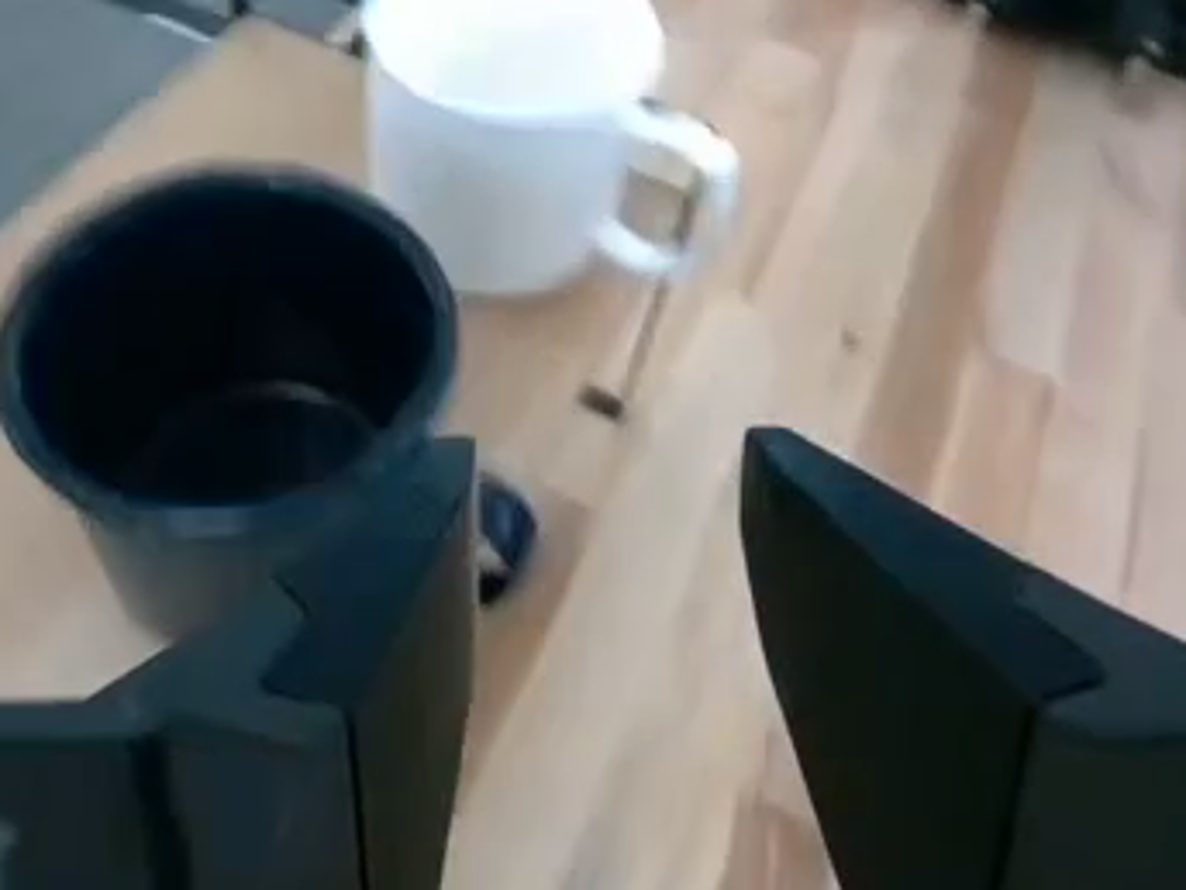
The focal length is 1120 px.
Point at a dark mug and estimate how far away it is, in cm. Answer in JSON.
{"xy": [225, 350], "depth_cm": 33.0}
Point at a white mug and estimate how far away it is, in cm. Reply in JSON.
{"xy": [508, 22], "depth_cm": 33.8}
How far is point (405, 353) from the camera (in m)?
0.298
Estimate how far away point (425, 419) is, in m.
0.254
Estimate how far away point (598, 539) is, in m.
0.495
